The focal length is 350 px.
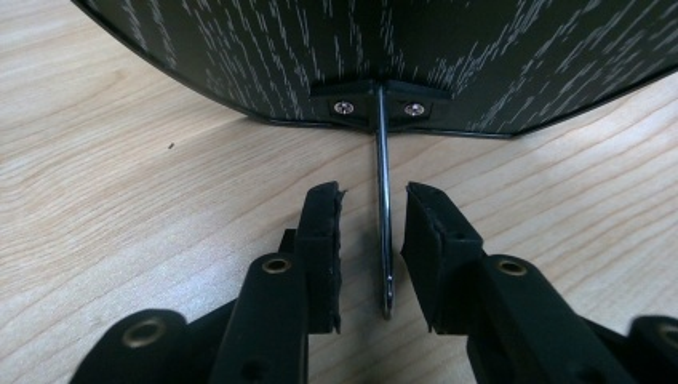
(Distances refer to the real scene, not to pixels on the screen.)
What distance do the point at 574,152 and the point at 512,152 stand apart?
24mm

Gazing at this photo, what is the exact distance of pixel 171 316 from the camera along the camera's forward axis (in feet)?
0.196

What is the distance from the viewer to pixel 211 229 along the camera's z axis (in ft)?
0.389

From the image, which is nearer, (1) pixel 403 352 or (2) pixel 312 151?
(1) pixel 403 352

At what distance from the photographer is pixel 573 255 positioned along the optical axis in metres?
0.112

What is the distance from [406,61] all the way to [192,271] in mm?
90

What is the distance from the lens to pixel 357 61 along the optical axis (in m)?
0.085

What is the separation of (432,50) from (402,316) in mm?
76

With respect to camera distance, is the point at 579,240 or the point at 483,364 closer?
the point at 483,364

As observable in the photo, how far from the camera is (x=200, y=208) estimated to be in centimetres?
12.3

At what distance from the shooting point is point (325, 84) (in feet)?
0.309

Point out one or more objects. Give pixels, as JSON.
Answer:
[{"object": "thin wire stand", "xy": [382, 160]}]

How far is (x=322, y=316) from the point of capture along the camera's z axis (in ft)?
0.253

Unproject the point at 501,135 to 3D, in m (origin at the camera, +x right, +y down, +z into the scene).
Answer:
(0.065, -0.022, 0.137)

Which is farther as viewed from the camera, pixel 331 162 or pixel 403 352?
pixel 331 162

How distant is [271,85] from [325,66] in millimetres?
34

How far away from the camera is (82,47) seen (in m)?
0.173

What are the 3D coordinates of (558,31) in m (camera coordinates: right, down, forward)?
(0.047, -0.034, 0.074)
